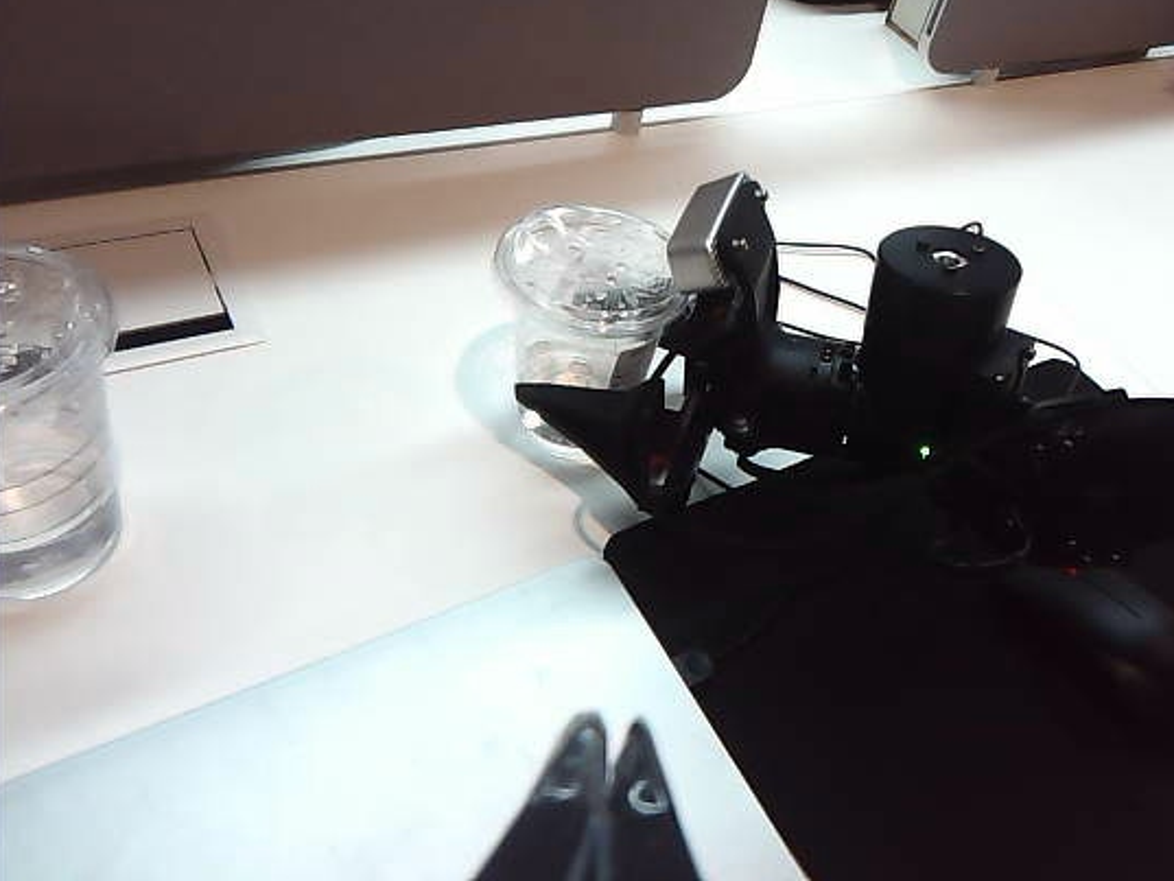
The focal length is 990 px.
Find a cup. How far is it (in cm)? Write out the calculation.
Pixel: (57, 519)
Edge pixels: (55, 252), (55, 591)
Size in pixels = 591 - 252 = 339 px
Physical size ≈ 14.0 cm
Distance = focal length · physical size / size in pixels = 990 · 14.0 / 339 = 40.9 cm
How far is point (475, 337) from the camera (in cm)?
57.7
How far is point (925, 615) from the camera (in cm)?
48.9
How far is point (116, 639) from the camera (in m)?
0.404
